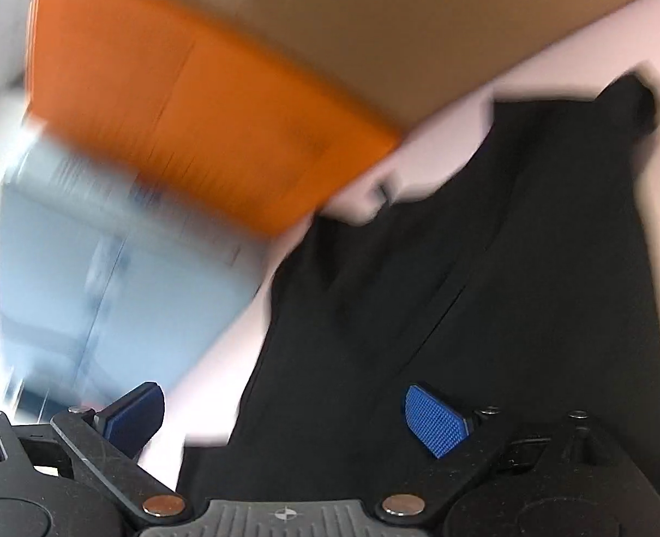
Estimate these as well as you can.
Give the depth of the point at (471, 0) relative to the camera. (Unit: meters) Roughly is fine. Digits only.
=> 0.20
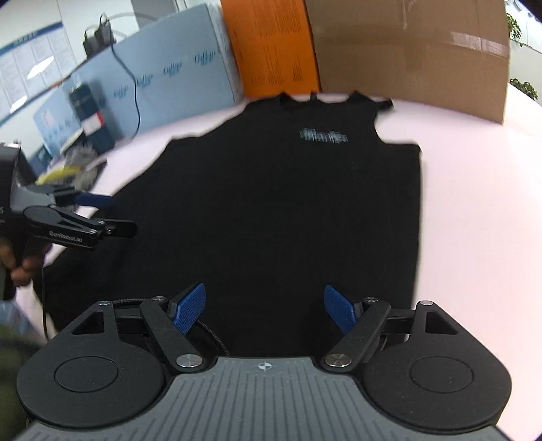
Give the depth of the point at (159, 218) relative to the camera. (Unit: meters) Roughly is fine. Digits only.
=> 0.29
